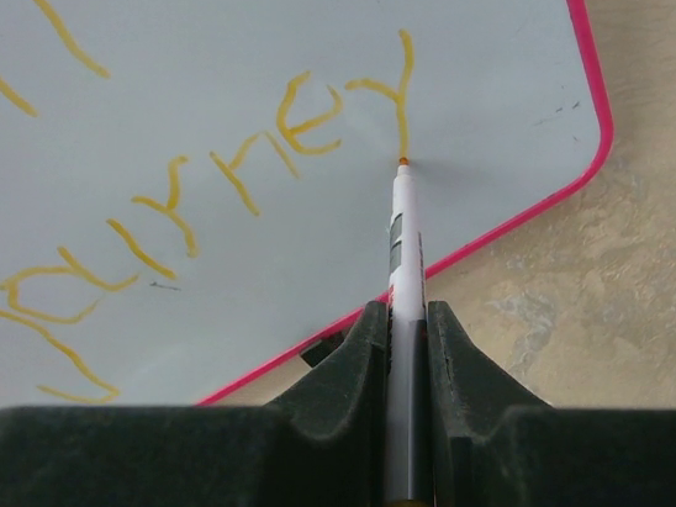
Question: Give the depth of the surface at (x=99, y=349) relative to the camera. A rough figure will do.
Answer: 233 mm

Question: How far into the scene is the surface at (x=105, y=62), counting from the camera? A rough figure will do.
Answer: 162 mm

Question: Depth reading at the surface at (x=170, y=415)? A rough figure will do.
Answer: 36 mm

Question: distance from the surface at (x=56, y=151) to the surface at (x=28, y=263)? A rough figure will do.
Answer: 47 mm

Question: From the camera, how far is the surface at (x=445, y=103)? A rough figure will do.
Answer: 184 mm

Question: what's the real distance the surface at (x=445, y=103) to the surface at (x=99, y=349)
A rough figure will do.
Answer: 169 mm

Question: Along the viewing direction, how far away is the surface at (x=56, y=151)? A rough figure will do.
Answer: 177 mm

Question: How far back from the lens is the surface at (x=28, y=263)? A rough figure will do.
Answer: 202 mm

